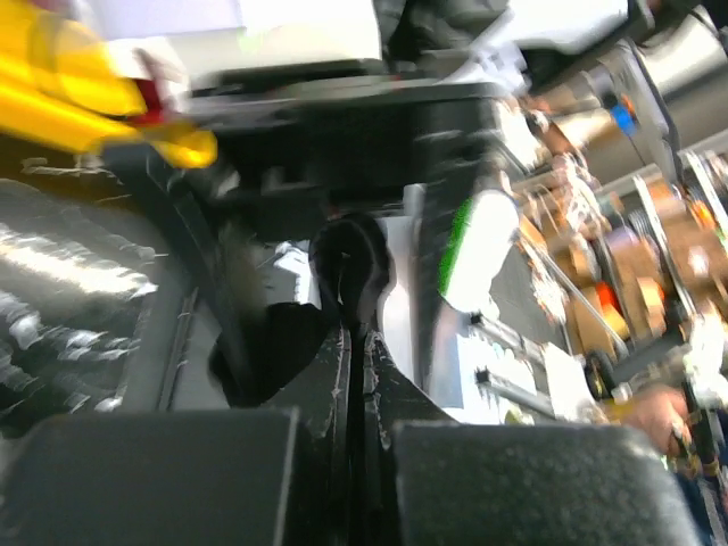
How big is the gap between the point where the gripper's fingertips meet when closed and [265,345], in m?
0.063

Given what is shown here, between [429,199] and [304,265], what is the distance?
1.394 ft

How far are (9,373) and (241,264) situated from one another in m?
0.251

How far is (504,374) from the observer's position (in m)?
0.804

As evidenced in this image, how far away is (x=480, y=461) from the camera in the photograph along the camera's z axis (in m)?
0.032

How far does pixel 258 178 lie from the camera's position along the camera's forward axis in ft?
0.541

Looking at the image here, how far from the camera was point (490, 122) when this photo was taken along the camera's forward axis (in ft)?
0.409

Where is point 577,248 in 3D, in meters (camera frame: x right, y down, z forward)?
(1.808, -0.245, 3.770)

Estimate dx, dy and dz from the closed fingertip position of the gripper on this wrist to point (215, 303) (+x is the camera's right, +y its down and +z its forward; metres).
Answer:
(-0.055, -0.009, 0.019)

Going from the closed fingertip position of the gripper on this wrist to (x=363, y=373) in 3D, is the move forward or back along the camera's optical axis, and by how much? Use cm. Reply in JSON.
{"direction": "back", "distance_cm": 4.8}

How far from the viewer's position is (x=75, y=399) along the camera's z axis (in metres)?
0.333

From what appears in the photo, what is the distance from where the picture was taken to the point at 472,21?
229 millimetres

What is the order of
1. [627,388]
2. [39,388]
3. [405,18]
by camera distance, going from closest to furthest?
[405,18], [39,388], [627,388]

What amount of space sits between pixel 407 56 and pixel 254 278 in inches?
5.27

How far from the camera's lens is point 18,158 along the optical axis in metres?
0.364

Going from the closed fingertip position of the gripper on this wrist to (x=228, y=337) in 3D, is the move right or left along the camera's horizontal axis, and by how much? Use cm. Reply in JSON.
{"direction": "left", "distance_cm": 5.2}

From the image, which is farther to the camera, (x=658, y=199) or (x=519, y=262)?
(x=658, y=199)

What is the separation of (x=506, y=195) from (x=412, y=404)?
82.9 cm

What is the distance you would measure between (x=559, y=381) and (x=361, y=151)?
0.928 m

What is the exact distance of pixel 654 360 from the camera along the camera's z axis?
85.4 centimetres

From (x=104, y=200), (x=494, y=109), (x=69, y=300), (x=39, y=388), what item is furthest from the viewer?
(x=104, y=200)

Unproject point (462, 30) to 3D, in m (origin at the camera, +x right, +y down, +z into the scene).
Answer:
(0.051, -0.129, 0.230)

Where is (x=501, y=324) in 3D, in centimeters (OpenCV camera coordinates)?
(26.4, 9.3, 86.3)

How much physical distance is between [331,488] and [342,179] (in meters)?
0.121

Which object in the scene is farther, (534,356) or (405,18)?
(534,356)

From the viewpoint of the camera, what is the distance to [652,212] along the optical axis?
138.69 inches

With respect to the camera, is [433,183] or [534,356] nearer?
[433,183]
